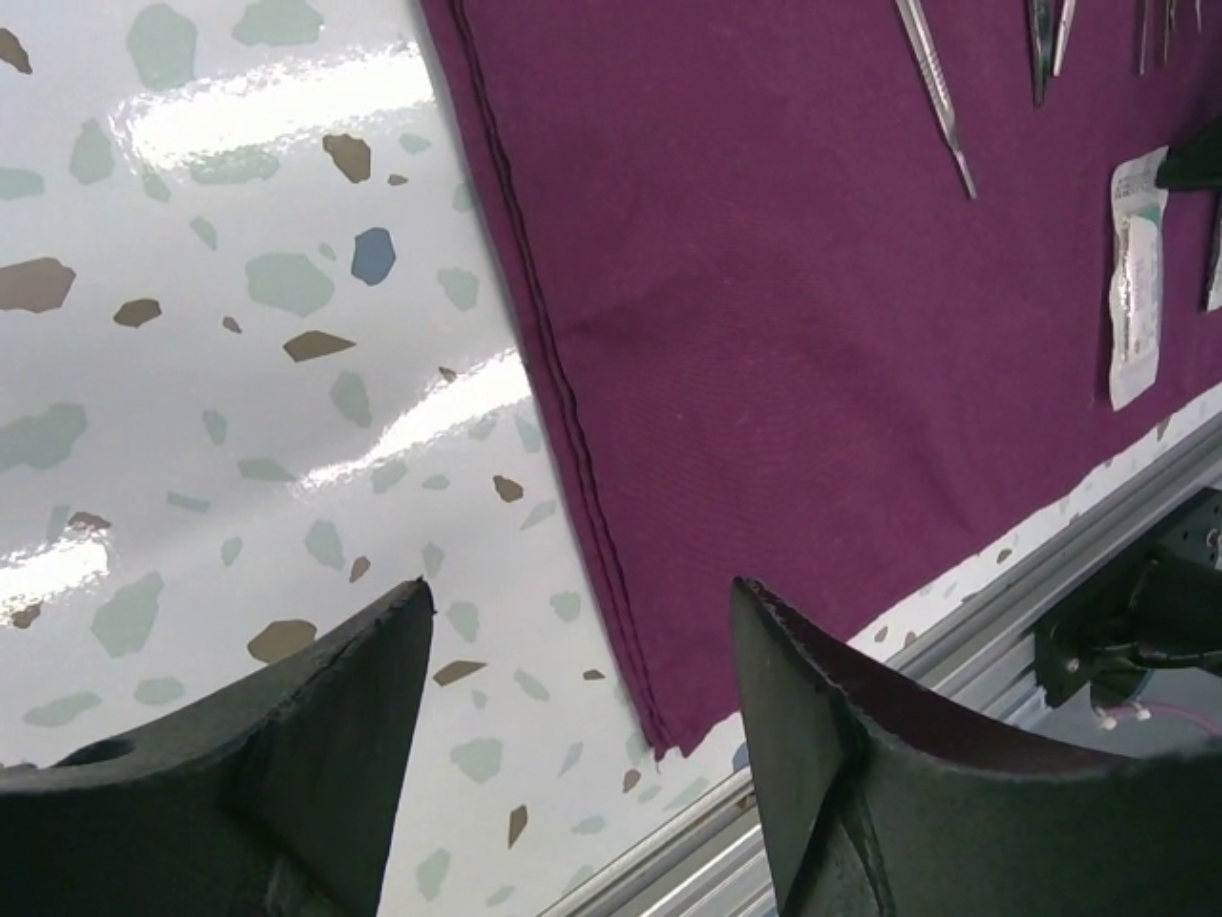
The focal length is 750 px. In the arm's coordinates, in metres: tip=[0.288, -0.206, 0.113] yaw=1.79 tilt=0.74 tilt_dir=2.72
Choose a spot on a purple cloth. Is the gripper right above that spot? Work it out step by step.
Purple cloth: pixel (816, 371)
Going straight down, the gripper lands at: (437, 465)
Error right in the picture ≈ 0.154 m
Error up in the picture ≈ 0.021 m
Picture right, in the arm's axes = (cos(yaw), sin(yaw)) = (cos(1.79), sin(1.79)) = (-0.217, 0.976)
Picture up, in the arm's axes = (-sin(yaw), cos(yaw)) = (-0.976, -0.217)
Move = error right × picture right + error up × picture up = 0.154 × (-0.217, 0.976) + 0.021 × (-0.976, -0.217) = (-0.054, 0.146) m
Target = tip + move = (0.288, -0.206) + (-0.054, 0.146) = (0.234, -0.060) m
Length of the move = √((-0.054)² + 0.146²) = 0.156 m
Lined up (within 0.02 m)? 0.156 ≥ 0.02, so no
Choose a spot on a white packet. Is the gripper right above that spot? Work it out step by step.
White packet: pixel (1135, 300)
Going straight down, the gripper lands at: (437, 465)
Error right in the picture ≈ 0.387 m
Error up in the picture ≈ 0.046 m
Picture right, in the arm's axes = (cos(yaw), sin(yaw)) = (cos(1.79), sin(1.79)) = (-0.217, 0.976)
Picture up, in the arm's axes = (-sin(yaw), cos(yaw)) = (-0.976, -0.217)
Move = error right × picture right + error up × picture up = 0.387 × (-0.217, 0.976) + 0.046 × (-0.976, -0.217) = (-0.129, 0.368) m
Target = tip + move = (0.288, -0.206) + (-0.129, 0.368) = (0.159, 0.162) m
Length of the move = √((-0.129)² + 0.368²) = 0.390 m
Lined up (within 0.02 m)? 0.390 ≥ 0.02, so no
